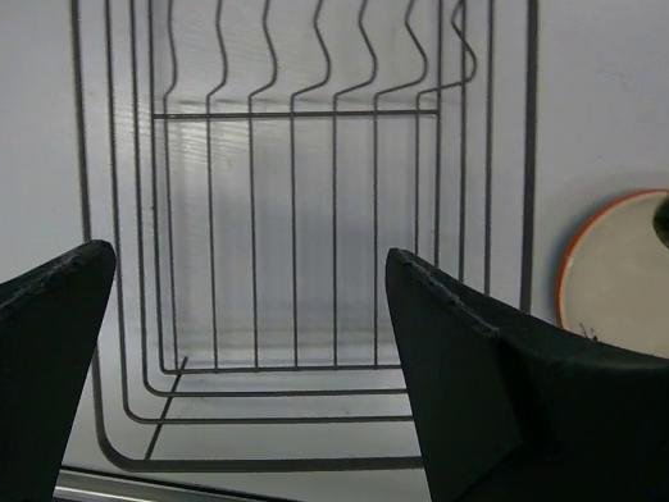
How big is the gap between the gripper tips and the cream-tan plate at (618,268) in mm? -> about 378 millimeters
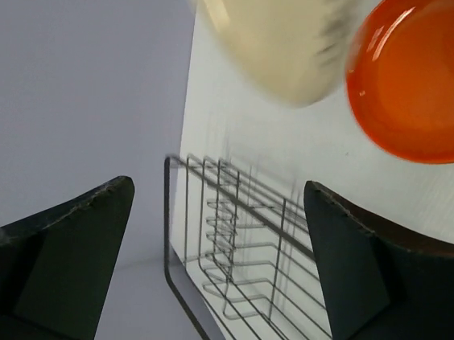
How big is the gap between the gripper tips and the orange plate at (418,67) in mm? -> about 230 millimeters
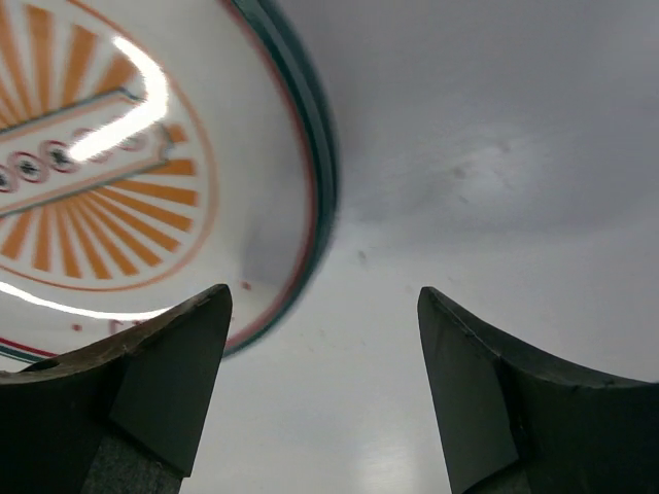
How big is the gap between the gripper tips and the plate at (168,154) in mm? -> about 73 millimeters
